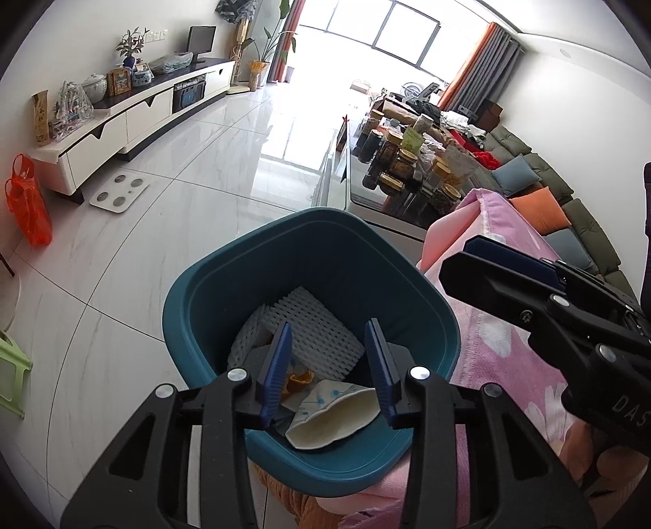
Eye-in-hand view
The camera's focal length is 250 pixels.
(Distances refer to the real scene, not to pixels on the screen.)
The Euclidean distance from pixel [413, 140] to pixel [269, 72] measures 8.9 ft.
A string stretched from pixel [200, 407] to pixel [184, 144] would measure 5.7 ft.
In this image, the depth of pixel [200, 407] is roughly 0.2 ft.
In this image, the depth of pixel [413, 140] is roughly 3.2 ft.
